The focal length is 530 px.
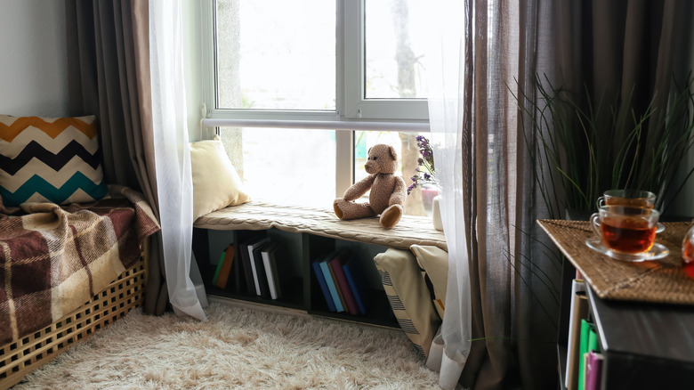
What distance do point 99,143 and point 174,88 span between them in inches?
19.6

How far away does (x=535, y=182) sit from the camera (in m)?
1.63

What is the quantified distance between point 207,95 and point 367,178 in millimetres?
1004

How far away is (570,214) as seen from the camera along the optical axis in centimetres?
130

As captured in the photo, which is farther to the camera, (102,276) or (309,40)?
(309,40)

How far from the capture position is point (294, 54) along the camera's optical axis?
8.37ft

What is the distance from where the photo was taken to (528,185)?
164 cm

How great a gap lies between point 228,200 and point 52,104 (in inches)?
35.5

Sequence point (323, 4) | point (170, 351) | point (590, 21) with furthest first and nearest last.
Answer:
point (323, 4) → point (170, 351) → point (590, 21)

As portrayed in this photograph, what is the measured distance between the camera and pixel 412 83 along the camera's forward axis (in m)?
2.32

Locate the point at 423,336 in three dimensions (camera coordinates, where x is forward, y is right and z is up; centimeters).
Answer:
(186, 27, -50)

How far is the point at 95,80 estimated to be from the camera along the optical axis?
241 centimetres

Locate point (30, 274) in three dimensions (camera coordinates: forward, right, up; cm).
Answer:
(172, -103, -26)

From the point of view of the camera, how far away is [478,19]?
159 centimetres

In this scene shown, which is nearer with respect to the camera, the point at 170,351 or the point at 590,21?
the point at 590,21

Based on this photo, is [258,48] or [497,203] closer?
[497,203]

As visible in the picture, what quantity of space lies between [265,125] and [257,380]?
1.23 m

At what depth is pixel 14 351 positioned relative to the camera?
5.73ft

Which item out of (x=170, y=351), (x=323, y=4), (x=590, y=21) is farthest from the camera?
(x=323, y=4)

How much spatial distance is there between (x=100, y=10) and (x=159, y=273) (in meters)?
1.16

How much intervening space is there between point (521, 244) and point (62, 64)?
7.05 feet

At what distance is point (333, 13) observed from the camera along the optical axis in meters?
2.43

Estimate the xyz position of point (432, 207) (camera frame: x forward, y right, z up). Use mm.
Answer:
(2111, 344, -48)
